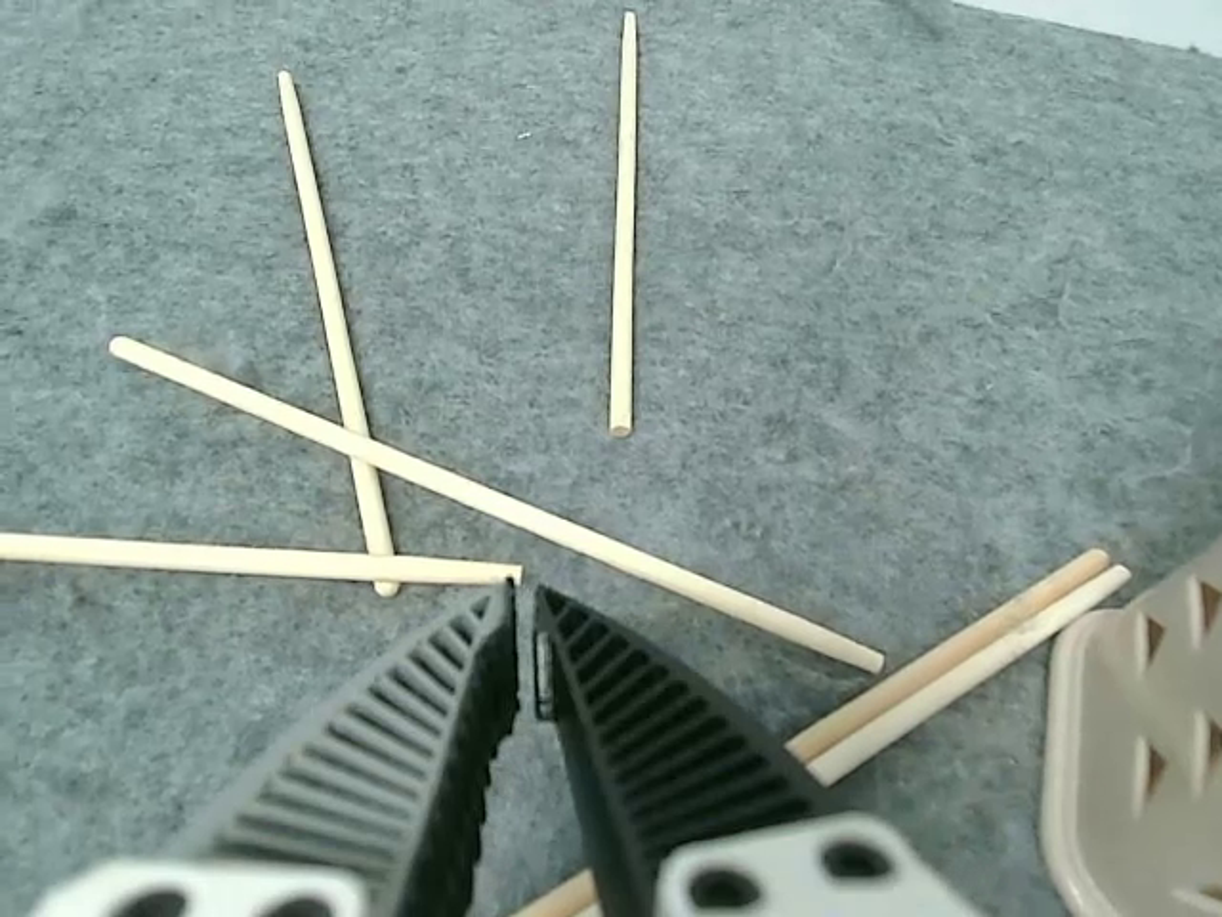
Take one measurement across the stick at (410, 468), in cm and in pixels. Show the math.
True size ≈ 20.2 cm
Edge pixels: (111, 344), (881, 664)
Size in the image = √((881 − 111)² + (664 − 344)²) = 834 px
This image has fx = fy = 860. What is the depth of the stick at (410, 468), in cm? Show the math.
Distance from the camera = focal length × true size / size in the image = 860 × 20.2 / 834 = 20.8 cm
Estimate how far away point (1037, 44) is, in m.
0.334
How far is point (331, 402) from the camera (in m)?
0.215
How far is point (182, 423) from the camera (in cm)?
20.9
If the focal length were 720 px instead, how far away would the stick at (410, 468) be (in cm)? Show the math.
Distance from the camera = focal length × true size / size in the image = 720 × 20.2 / 834 = 17.4 cm
